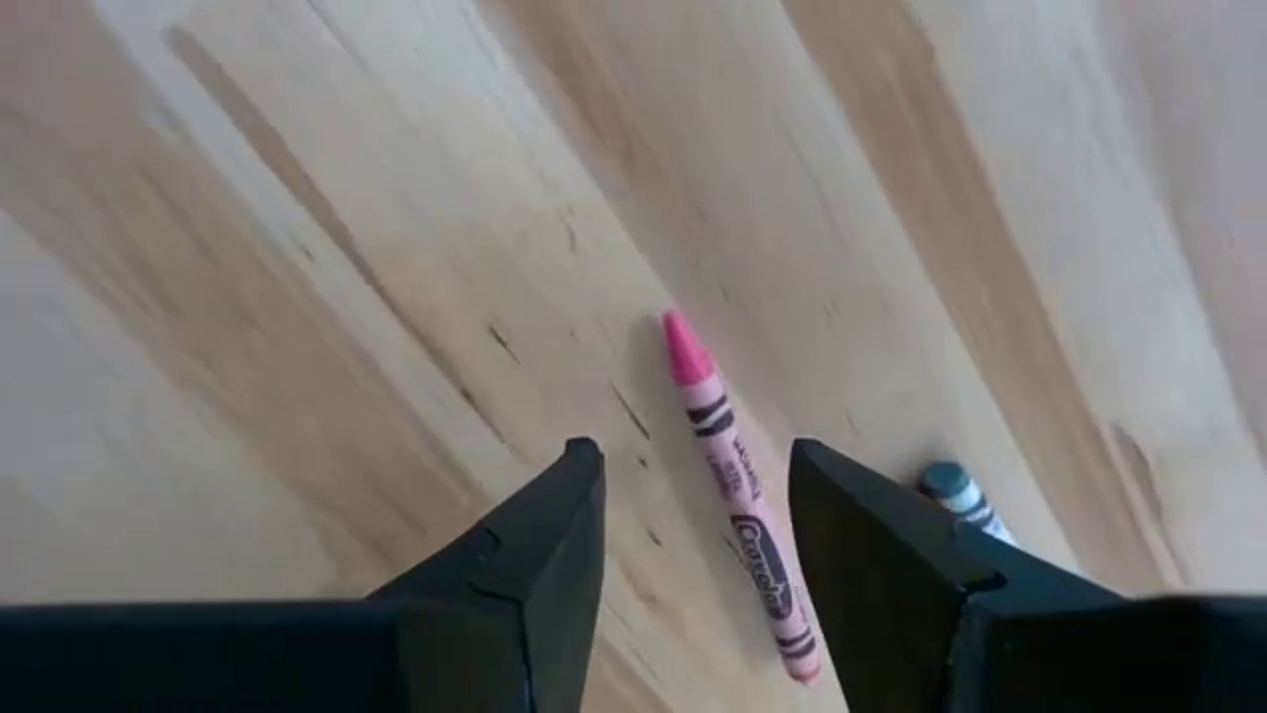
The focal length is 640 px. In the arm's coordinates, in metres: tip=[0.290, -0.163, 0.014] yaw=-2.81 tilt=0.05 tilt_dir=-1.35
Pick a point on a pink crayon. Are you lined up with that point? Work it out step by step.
Pink crayon: at (739, 502)
Where the gripper would land: (696, 415)
Error right in the image: about 0.010 m
Error up in the image: about -0.020 m
Image right, in the arm's axes = (cos(yaw), sin(yaw)) = (cos(-2.81), sin(-2.81)) = (-0.946, -0.326)
Image up, in the arm's axes = (-sin(yaw), cos(yaw)) = (0.326, -0.946)
Move = error right * image right + error up * image up = 0.010 * (-0.946, -0.326) + (-0.020) * (0.326, -0.946) = (-0.016, 0.016) m
New position = tip + move = (0.290, -0.163) + (-0.016, 0.016) = (0.274, -0.147) m
Distance to move = sqrt((-0.016)^2 + 0.016^2) = 0.023 m
Lined up (within 0.02 m)? 0.023 >= 0.02, so no
